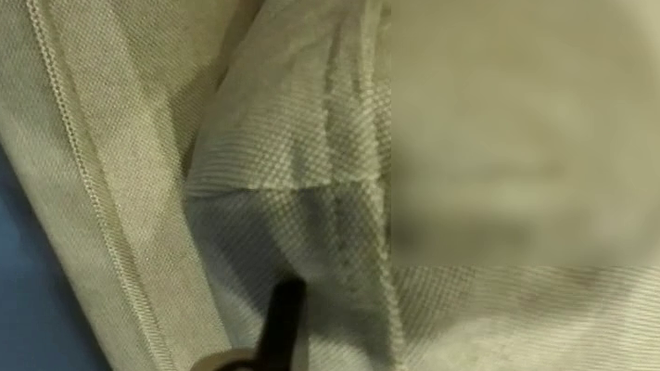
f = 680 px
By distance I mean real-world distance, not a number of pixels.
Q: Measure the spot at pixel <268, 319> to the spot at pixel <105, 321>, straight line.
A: The distance is about 22.6cm.
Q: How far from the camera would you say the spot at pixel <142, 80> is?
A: About 26.9cm from the camera.
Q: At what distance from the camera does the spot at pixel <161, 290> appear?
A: Approximately 32.0cm.
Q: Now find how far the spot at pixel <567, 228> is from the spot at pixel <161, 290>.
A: 22.1cm
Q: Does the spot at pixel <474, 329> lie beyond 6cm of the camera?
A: yes
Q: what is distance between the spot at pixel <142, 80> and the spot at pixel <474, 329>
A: It's about 17.6cm.
